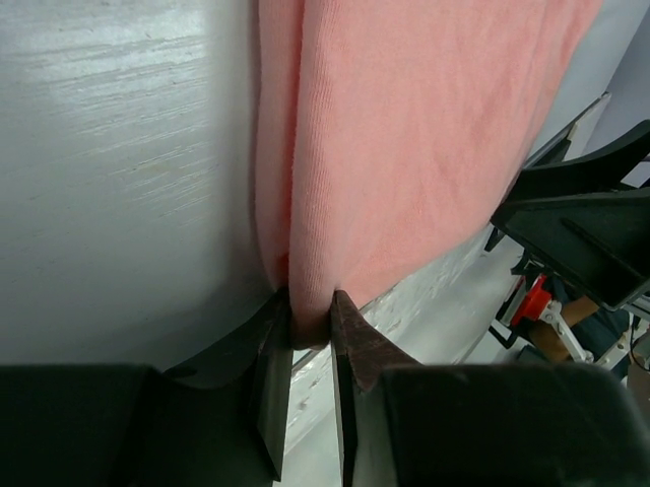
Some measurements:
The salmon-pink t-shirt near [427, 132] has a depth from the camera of 14 cm.
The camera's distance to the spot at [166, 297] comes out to 10 cm.
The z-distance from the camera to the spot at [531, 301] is 134 cm.
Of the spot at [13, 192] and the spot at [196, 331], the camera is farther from the spot at [196, 331].
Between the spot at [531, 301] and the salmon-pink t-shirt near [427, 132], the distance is 138 cm.
